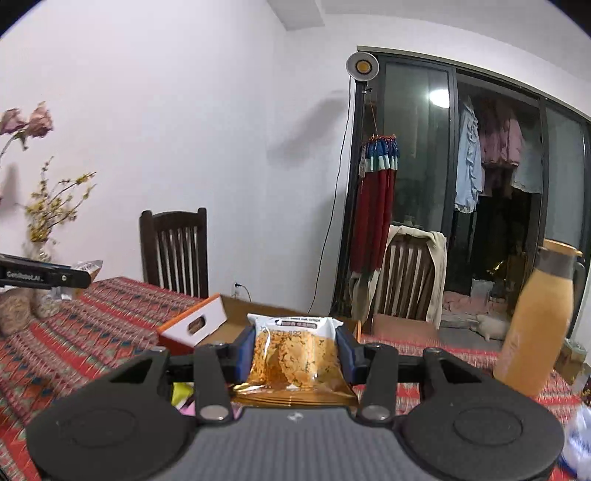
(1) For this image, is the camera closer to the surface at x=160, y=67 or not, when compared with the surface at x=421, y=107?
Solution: yes
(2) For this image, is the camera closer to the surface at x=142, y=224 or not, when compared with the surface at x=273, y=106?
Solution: yes
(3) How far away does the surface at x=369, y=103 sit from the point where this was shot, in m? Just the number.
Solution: 1.65
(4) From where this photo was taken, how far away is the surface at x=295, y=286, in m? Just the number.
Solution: 2.01
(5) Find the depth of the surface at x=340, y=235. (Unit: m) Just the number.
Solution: 1.87
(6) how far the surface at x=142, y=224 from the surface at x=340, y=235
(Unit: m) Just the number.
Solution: 1.31
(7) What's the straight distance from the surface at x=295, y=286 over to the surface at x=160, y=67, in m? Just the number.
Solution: 1.63
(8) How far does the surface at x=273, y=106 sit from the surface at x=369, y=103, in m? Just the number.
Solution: 0.70
